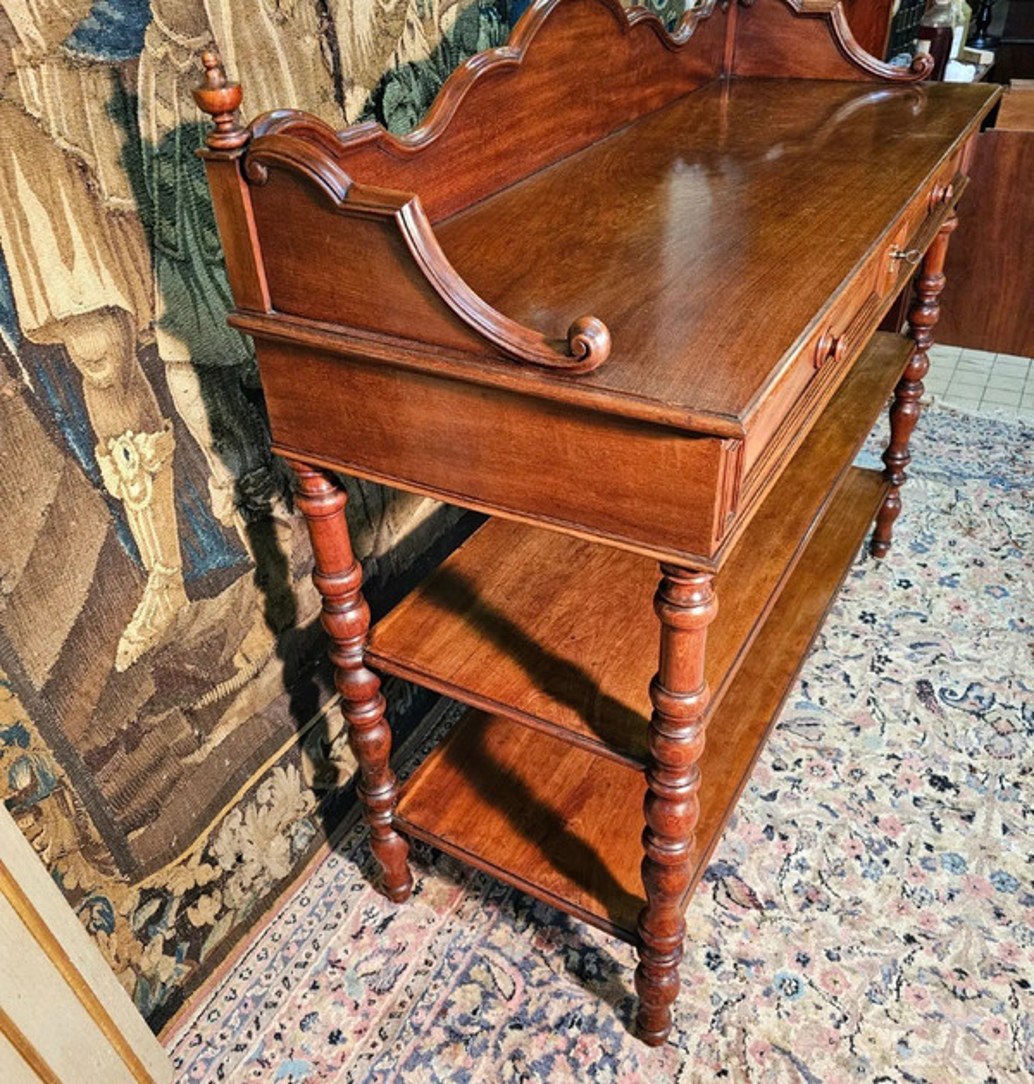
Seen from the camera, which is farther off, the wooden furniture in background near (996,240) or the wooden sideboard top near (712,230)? the wooden furniture in background
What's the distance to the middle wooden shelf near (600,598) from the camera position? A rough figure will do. 7 feet
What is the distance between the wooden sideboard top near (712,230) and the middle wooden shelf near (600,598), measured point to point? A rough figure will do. 2 feet
